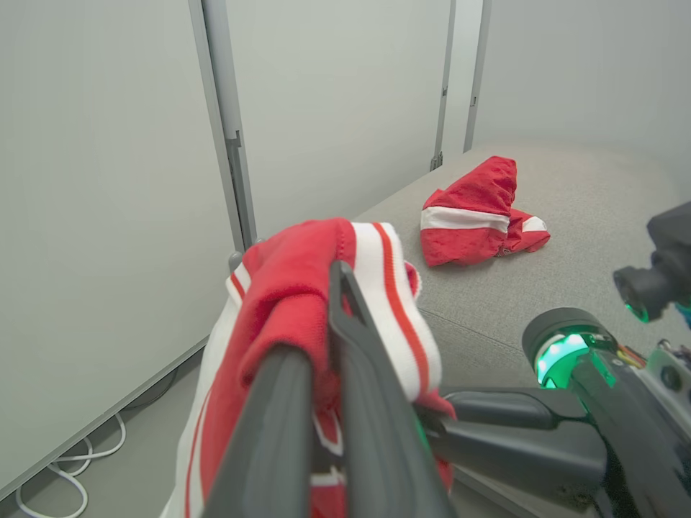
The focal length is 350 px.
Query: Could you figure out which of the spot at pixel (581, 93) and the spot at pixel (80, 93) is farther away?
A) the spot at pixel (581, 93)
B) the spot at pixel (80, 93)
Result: A) the spot at pixel (581, 93)
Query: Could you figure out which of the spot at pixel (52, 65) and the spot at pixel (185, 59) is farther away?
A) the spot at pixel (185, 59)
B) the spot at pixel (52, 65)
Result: A) the spot at pixel (185, 59)
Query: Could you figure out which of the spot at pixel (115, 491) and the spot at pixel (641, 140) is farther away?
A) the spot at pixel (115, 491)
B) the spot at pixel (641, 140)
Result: B) the spot at pixel (641, 140)
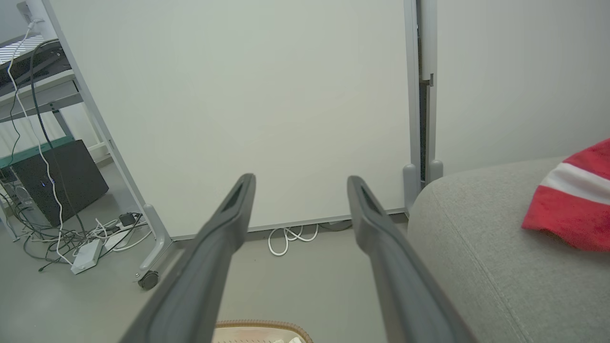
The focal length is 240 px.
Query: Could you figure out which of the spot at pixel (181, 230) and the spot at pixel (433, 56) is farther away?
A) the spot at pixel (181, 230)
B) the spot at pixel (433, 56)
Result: A) the spot at pixel (181, 230)
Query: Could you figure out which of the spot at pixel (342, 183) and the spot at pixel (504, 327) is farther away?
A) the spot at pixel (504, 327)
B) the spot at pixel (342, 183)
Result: B) the spot at pixel (342, 183)
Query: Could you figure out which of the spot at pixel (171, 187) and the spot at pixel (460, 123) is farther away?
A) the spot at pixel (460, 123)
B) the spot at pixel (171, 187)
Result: B) the spot at pixel (171, 187)
